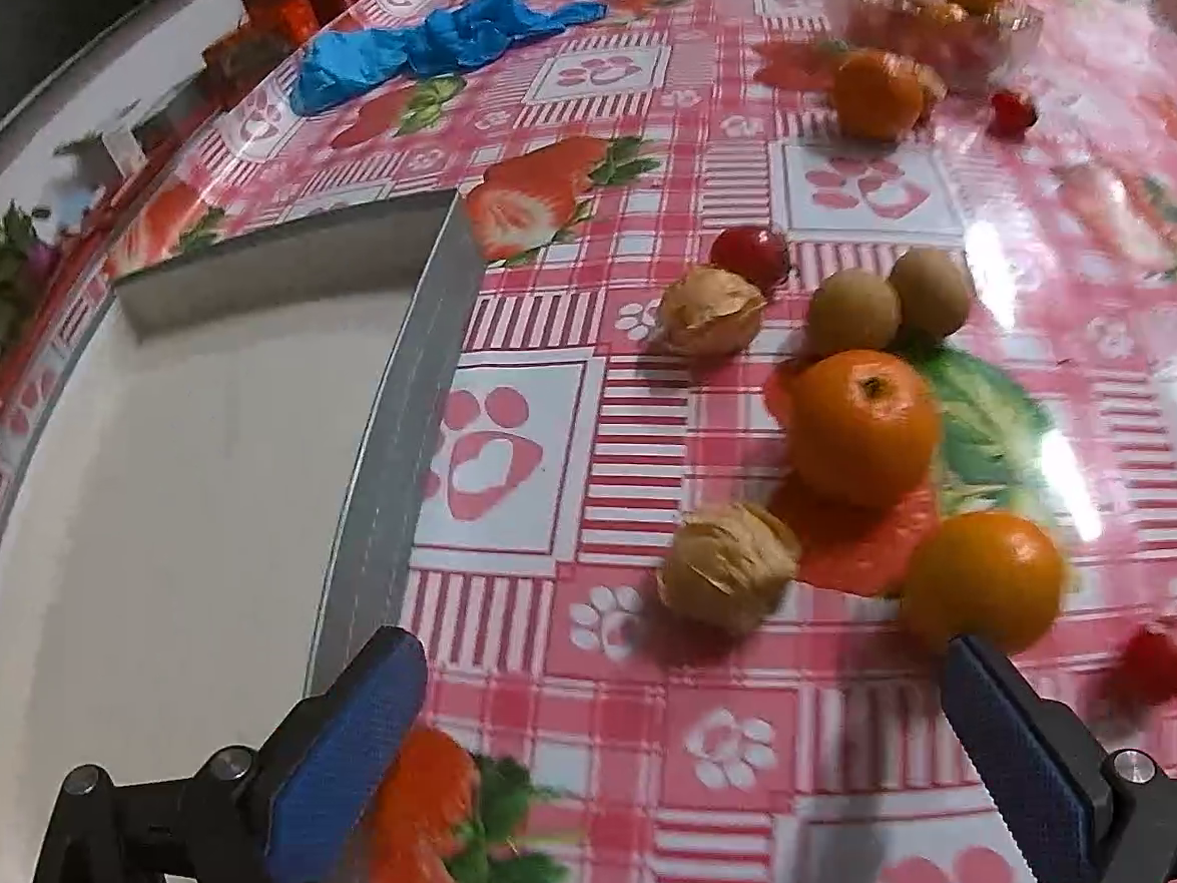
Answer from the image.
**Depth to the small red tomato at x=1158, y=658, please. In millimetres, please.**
Around 105 millimetres

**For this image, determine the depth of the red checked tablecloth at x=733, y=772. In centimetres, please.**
Around 12.1 centimetres

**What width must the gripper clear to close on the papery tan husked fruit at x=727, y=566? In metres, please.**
Around 0.026 metres

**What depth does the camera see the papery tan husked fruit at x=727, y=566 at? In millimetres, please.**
Around 122 millimetres

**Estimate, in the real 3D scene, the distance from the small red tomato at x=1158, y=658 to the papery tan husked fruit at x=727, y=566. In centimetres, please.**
Around 10.5 centimetres

